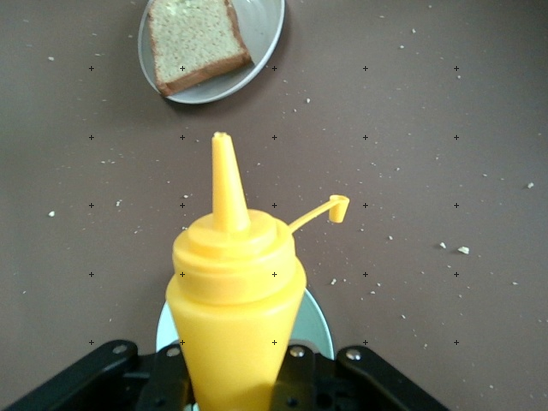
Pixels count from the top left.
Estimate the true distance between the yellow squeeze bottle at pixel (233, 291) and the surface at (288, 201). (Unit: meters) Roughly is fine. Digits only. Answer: 0.27
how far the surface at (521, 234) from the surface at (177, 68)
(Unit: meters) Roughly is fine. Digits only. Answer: 0.39
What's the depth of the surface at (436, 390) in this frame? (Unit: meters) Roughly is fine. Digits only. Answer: 0.29
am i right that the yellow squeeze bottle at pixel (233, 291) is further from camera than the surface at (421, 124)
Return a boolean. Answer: False
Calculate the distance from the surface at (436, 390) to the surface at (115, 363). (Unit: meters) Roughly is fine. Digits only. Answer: 0.30
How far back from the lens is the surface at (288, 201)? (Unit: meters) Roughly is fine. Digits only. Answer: 0.36
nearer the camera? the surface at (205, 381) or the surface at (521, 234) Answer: surface at (205, 381)
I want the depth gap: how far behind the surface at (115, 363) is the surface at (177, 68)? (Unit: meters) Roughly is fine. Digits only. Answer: 0.28
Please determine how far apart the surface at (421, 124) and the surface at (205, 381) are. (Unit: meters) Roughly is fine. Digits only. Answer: 0.31
